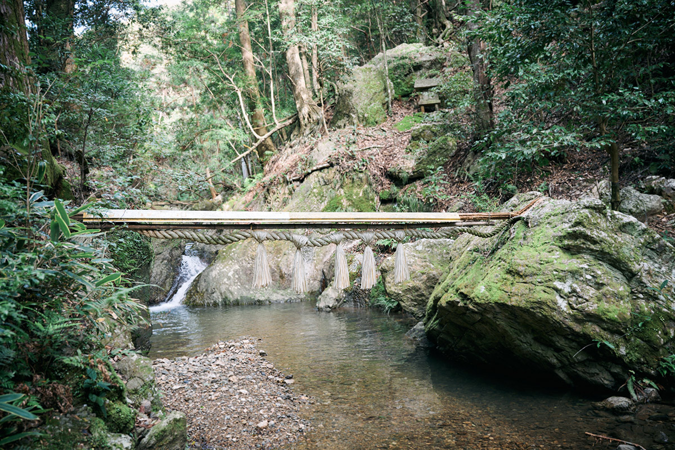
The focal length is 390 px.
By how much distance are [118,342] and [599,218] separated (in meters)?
5.30

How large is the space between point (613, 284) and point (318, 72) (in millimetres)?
12321

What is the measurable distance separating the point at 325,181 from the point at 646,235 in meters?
8.91

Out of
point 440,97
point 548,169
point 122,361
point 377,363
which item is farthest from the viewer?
point 440,97

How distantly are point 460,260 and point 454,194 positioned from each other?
4.41 meters

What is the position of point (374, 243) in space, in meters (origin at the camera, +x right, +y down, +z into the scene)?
(0.98, 0.50, 10.39)

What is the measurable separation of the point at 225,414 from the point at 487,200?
6662mm

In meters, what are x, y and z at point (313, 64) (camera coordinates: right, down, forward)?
(-0.86, -5.65, 13.68)

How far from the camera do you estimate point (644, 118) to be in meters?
5.85

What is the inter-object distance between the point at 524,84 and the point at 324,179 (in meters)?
6.90

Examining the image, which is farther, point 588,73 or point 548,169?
point 548,169

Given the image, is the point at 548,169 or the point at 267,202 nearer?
the point at 548,169

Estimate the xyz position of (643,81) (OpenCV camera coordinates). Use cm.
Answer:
(551, -258, 700)

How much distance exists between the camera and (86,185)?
20.4 feet

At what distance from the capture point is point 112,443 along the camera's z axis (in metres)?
2.54

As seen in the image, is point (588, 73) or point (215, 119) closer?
point (588, 73)

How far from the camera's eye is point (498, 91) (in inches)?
430

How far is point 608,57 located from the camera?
557 cm

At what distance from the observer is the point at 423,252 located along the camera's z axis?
303 inches

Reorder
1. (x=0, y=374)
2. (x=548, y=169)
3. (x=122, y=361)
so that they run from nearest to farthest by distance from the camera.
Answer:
(x=0, y=374)
(x=122, y=361)
(x=548, y=169)

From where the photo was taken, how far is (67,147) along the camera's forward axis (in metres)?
7.66

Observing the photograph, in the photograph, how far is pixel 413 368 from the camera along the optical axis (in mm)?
5355

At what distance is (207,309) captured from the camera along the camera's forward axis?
10289 millimetres
